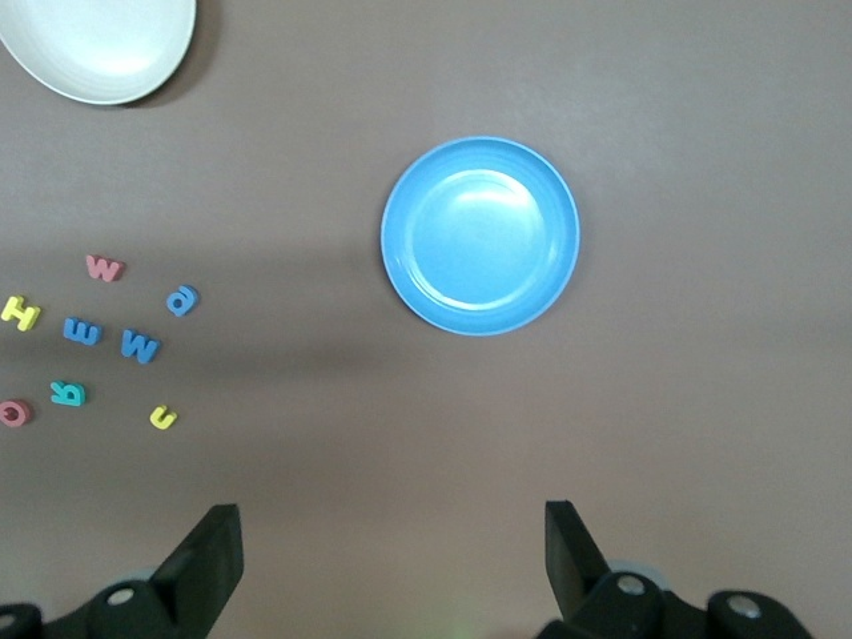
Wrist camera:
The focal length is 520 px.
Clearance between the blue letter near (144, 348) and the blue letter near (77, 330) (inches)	0.9
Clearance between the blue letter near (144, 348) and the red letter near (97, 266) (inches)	2.2
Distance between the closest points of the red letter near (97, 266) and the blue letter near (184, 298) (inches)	2.2
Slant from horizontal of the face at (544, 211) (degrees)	13
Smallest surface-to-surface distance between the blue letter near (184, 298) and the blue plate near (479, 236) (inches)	8.2
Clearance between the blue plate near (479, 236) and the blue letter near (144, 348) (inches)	10.8
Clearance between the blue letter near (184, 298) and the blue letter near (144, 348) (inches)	1.6
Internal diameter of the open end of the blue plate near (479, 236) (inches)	7.4
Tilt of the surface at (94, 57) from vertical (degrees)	87
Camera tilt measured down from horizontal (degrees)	76
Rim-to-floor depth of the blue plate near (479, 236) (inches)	0.8
